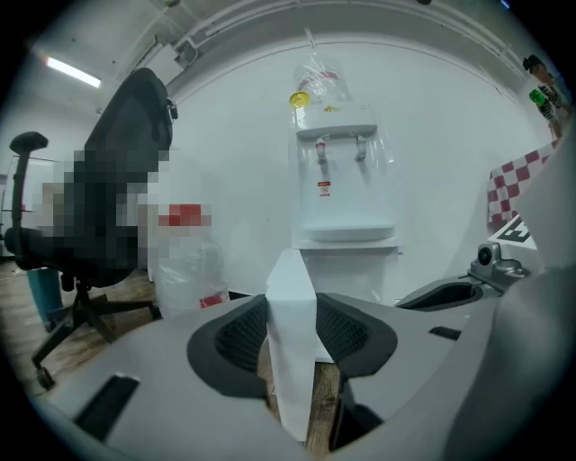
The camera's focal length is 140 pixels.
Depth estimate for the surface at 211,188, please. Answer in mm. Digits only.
815

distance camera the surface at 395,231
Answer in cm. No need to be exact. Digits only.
29

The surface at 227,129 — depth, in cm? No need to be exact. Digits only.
80

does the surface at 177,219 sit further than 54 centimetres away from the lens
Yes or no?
no

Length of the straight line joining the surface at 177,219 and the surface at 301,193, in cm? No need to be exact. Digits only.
38

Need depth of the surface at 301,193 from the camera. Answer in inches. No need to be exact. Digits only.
14

